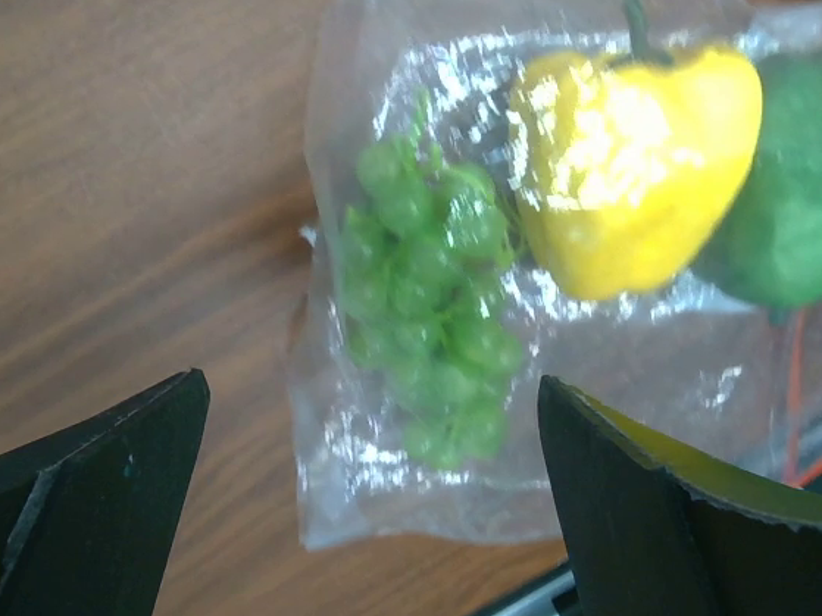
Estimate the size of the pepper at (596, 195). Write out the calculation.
Real size ≈ 8.0 cm
Edges: (554, 277), (672, 49)
Size in the image = √((672 - 554)² + (277 - 49)²) = 257 px
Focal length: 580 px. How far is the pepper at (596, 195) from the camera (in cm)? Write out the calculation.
Distance from the camera = focal length × real size / size in the image = 580 × 8.0 / 257 = 18.1 cm
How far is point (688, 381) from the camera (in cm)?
27.9
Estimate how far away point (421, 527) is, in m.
0.280
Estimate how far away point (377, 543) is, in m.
0.281
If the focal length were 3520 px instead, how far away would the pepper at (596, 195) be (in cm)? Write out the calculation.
Distance from the camera = focal length × real size / size in the image = 3520 × 8.0 / 257 = 109.6 cm
